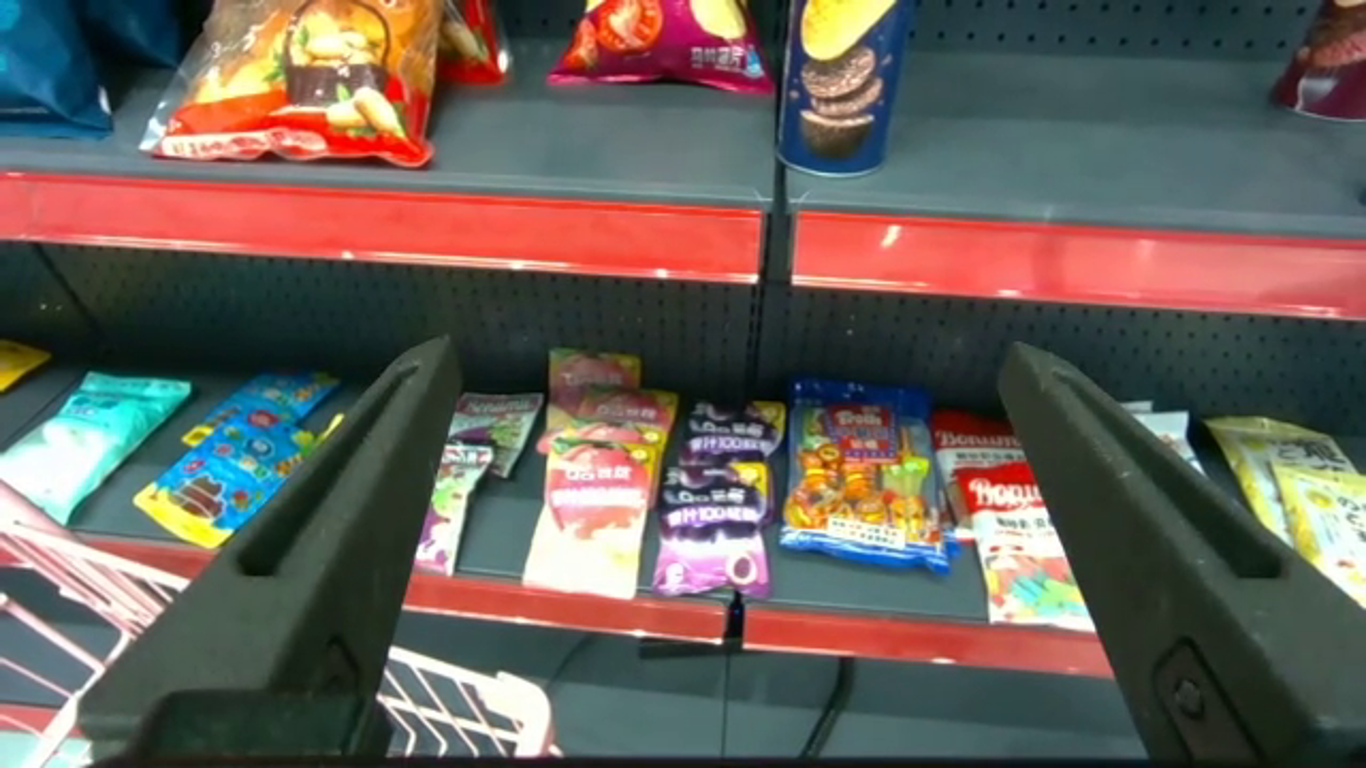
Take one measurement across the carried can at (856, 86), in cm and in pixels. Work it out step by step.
Actual span ≈ 6.0 cm
Edges: (786, 79), (894, 90)
Span in the image = √((894 - 786)² + (90 - 79)²) = 109 px
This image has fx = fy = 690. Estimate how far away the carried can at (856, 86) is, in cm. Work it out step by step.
Depth = focal length × actual span / span in the image = 690 × 6.0 / 109 = 38.0 cm
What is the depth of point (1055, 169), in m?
0.40
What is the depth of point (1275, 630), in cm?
7.1
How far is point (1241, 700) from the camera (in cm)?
7.2
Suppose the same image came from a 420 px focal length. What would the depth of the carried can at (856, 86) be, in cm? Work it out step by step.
Depth = focal length × actual span / span in the image = 420 × 6.0 / 109 = 23.1 cm
